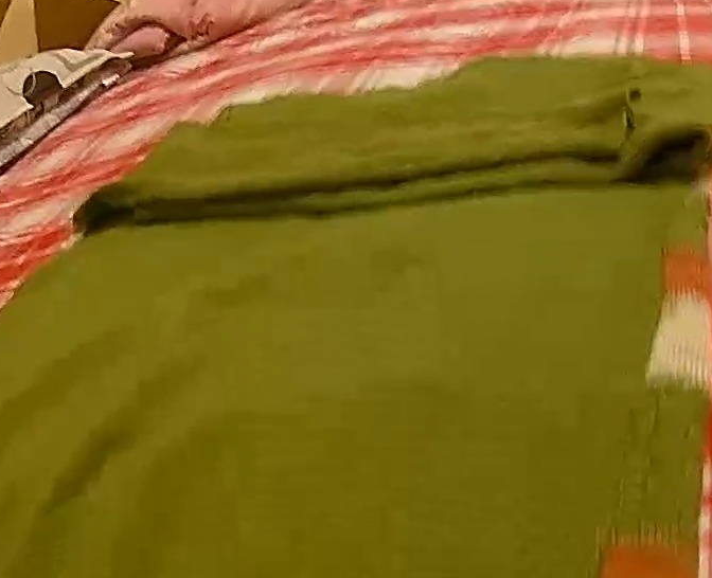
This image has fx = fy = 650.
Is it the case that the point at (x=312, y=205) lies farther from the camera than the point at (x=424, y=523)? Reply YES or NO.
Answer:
YES
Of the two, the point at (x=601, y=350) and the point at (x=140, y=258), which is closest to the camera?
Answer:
the point at (x=601, y=350)
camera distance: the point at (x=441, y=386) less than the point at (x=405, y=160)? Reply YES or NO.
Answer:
YES
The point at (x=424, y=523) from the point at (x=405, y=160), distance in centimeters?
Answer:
23.4 cm
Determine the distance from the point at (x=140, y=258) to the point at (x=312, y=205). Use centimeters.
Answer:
10.9 cm
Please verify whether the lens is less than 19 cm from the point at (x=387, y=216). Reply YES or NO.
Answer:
NO
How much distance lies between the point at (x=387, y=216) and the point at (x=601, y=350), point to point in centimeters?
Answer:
14.9 cm
